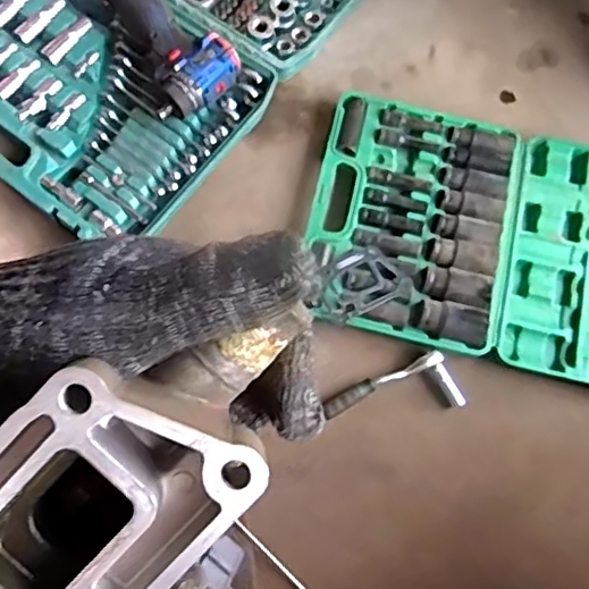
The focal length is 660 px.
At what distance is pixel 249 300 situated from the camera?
19.6 cm

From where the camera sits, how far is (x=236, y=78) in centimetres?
82.4

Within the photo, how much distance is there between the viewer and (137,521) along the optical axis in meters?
0.190

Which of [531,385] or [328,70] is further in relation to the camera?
[328,70]

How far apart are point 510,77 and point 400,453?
0.524m

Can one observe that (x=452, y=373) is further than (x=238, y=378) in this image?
Yes

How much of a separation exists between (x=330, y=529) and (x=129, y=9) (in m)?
0.651

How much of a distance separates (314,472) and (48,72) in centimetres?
58.6

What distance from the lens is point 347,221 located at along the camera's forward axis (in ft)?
2.580

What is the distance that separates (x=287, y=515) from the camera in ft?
2.285

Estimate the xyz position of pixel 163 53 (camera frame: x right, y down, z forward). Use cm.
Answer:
(-15.9, -28.9, 78.8)

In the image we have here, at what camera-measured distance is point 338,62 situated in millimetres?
895

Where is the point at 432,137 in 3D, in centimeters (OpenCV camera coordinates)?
(16.6, -19.2, 84.0)

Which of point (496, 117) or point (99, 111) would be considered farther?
point (496, 117)

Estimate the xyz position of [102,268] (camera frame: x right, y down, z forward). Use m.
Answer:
(-0.063, -0.009, 0.211)

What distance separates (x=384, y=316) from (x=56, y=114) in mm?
463

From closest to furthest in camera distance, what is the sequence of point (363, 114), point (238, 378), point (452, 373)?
point (238, 378) → point (452, 373) → point (363, 114)

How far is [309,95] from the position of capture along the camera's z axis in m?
0.873

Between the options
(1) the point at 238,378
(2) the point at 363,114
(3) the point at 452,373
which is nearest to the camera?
(1) the point at 238,378

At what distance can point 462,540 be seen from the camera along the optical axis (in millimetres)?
693

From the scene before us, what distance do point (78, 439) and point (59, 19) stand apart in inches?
31.23

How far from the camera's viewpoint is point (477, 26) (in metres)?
0.937

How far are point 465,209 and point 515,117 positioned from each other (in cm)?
18.3
